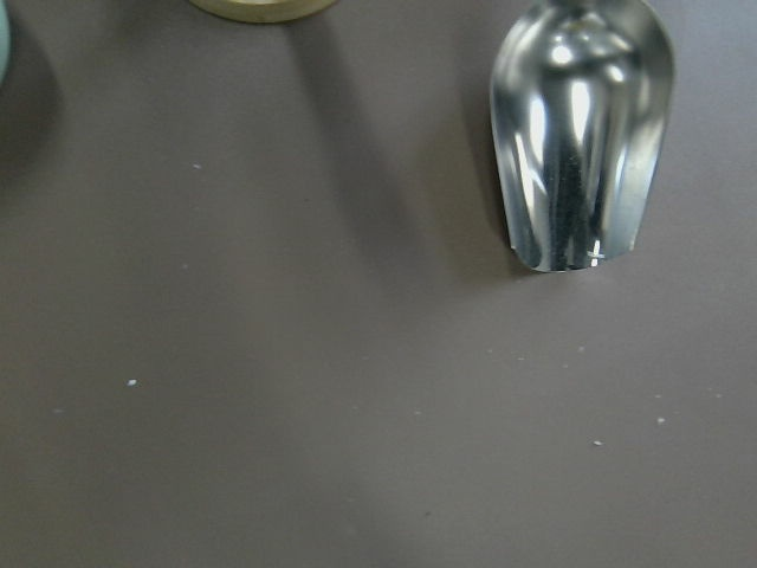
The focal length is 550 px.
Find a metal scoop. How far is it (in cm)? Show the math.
Position in the image: (582, 77)
Opposite edges: (495, 136), (662, 136)
Span in the image = 662 - 495 = 167 px
Actual span ~ 9.2 cm
Depth = focal length * actual span / span in the image = 550 * 9.2 / 167 = 30.3 cm
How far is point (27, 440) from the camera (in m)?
0.306
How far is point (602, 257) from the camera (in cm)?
30.1
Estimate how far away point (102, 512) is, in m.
0.307
